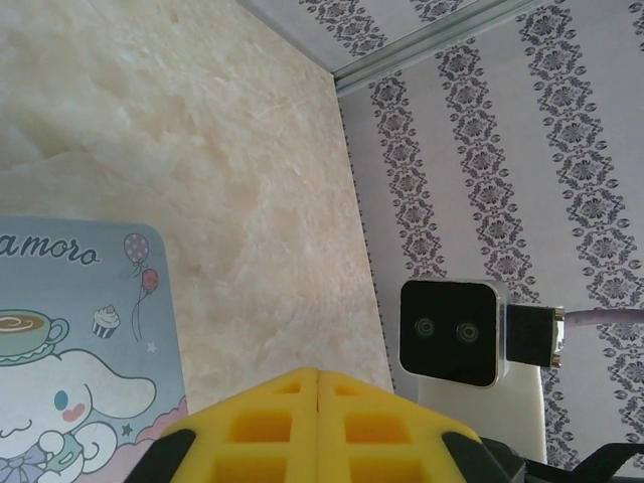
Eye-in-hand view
The surface at (346, 178) lies at a distance from the surface at (35, 415) of about 22.4 inches.
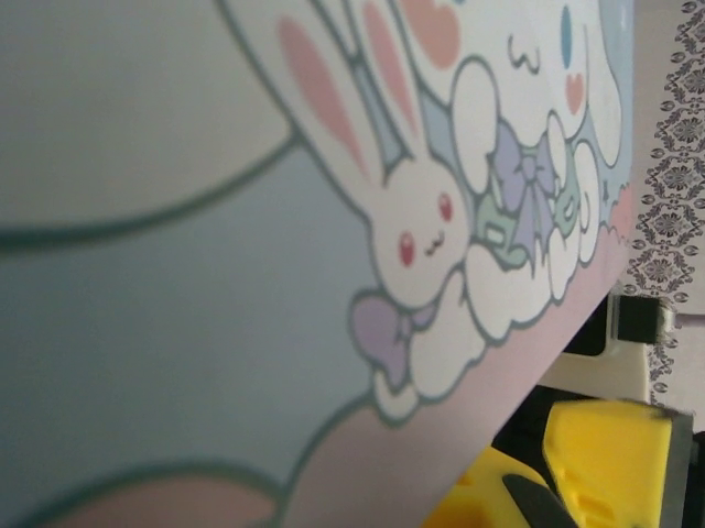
The surface at (628, 329) lies at a distance from the surface at (610, 428) of about 3.7 inches.
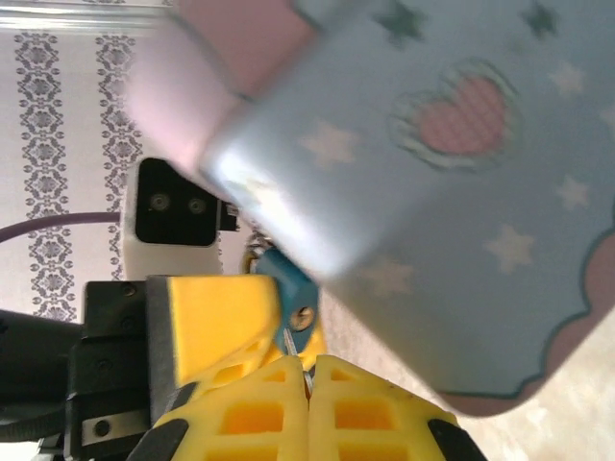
The surface at (475, 375) lies at a distance from the surface at (211, 281) of about 3.2 inches.
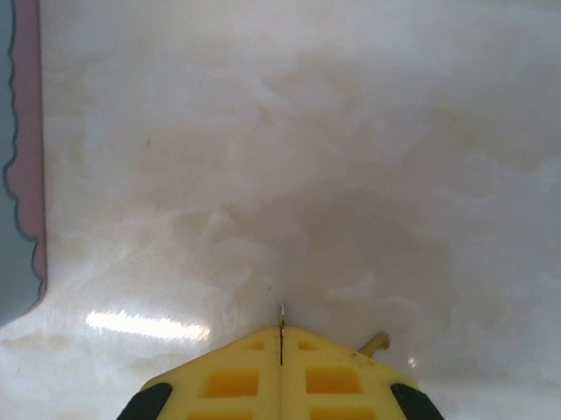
The surface at (77, 303) lies at a distance from the surface at (487, 179) of about 4.5 inches.
